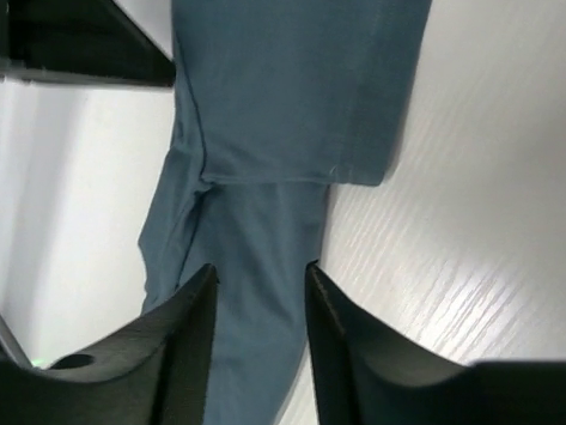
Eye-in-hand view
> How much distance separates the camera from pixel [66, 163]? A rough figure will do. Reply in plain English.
Judging by eye, pixel [66, 163] is 403 millimeters from the camera.
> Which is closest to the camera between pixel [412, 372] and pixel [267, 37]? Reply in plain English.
Of pixel [412, 372] and pixel [267, 37], the lower depth value goes to pixel [412, 372].
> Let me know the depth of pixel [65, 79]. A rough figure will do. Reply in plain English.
Relative to the camera, pixel [65, 79] sits at a depth of 243 millimeters.
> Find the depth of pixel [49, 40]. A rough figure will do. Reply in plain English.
From the viewpoint of this photo, pixel [49, 40] is 225 millimeters away.
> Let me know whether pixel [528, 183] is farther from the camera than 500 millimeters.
No.
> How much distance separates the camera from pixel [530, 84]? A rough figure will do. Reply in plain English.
From the lens, pixel [530, 84] is about 199 millimeters away.
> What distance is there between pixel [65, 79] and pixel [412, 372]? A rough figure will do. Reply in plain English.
The Euclidean distance from pixel [65, 79] to pixel [412, 372] measures 241 millimeters.
